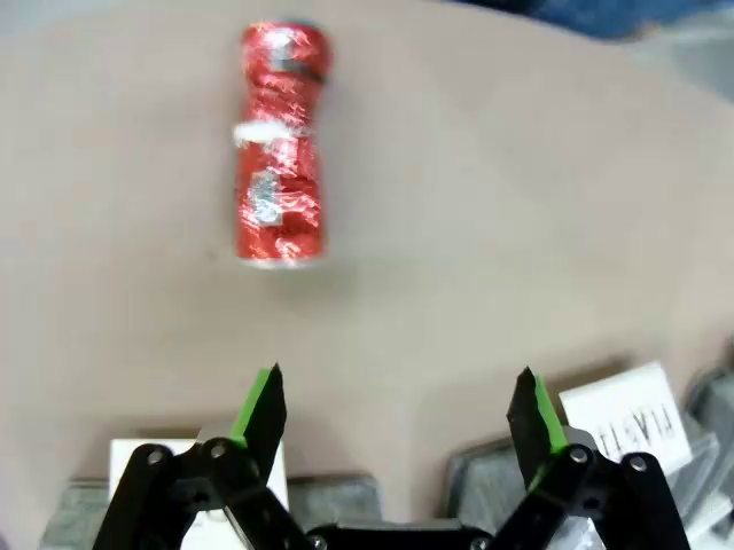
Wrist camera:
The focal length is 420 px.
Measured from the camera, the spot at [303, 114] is 18.8cm away.
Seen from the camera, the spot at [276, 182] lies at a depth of 18.7cm.
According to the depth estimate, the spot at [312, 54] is 18.3cm from the camera.
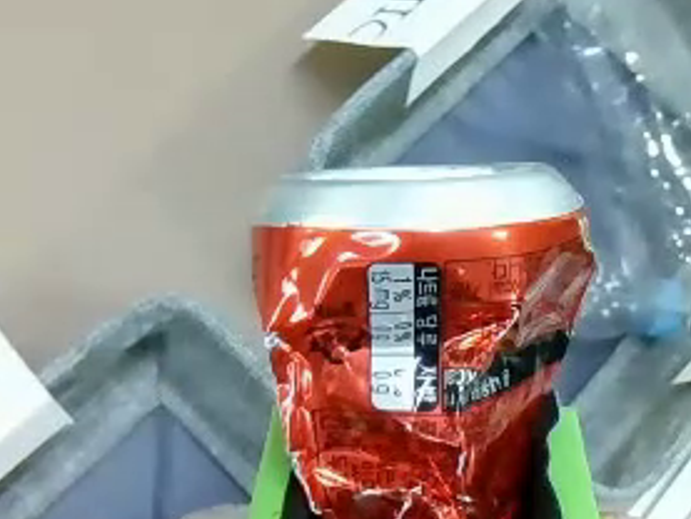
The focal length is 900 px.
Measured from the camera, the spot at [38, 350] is 40.6cm away.
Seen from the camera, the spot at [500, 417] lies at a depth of 12.2cm.
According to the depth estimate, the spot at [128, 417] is 40.3cm from the camera.
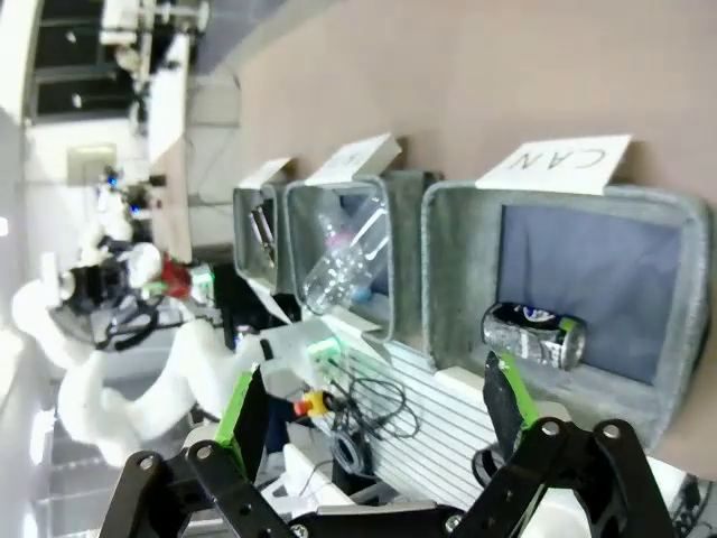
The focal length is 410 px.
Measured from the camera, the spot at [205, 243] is 226.4cm away.
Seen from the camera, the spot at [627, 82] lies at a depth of 30.2cm.
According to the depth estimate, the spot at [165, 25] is 317.4cm from the camera.
